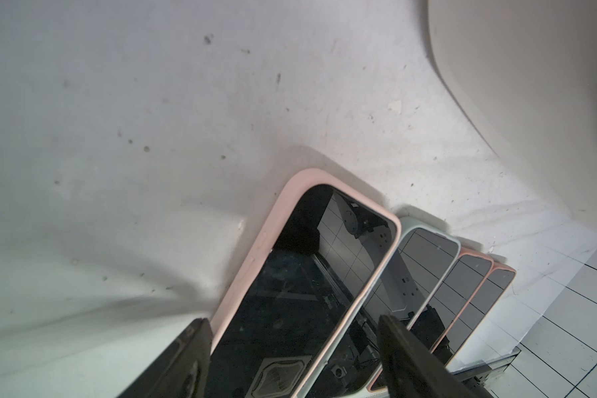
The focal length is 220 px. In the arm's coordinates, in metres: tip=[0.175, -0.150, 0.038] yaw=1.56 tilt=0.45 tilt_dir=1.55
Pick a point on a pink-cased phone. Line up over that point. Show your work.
Pink-cased phone: at (303, 292)
Spot straight below the gripper: (271, 295)
Gap right in the picture ~ 0.017 m
Gap up in the picture ~ -0.006 m
Picture right, in the arm's axes = (cos(yaw), sin(yaw)) = (cos(1.56), sin(1.56)) = (0.011, 1.000)
Picture up, in the arm's axes = (-sin(yaw), cos(yaw)) = (-1.000, 0.011)
Move = gap right * picture right + gap up * picture up = 0.017 * (0.011, 1.000) + (-0.006) * (-1.000, 0.011) = (0.006, 0.017) m
New position = tip + move = (0.175, -0.150) + (0.006, 0.017) = (0.181, -0.133) m
Distance to move = sqrt(0.006**2 + 0.017**2) = 0.018 m
Lined up to begin with (within 0.02 m)? 0.018 < 0.02, so yes
